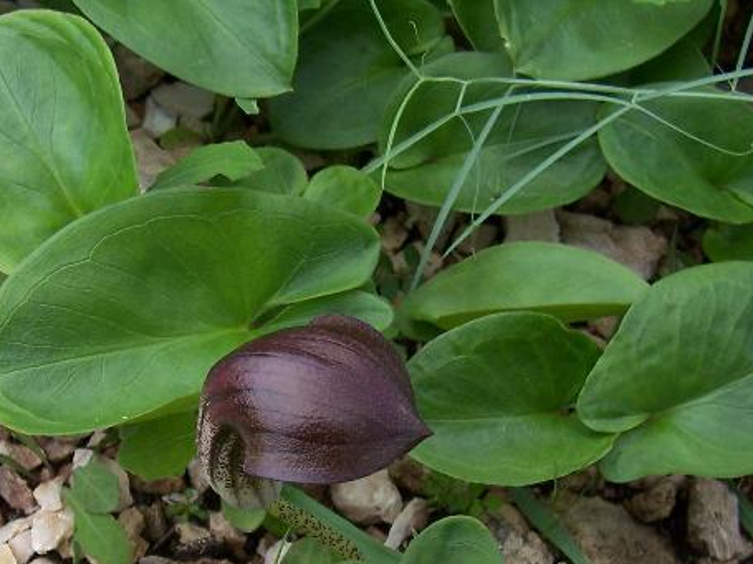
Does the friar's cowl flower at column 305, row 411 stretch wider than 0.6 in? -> yes
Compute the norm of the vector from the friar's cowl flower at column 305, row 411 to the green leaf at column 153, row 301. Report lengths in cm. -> 5.7 cm
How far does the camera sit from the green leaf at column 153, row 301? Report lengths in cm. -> 39.2 cm
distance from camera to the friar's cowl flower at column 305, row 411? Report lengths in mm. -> 352 mm
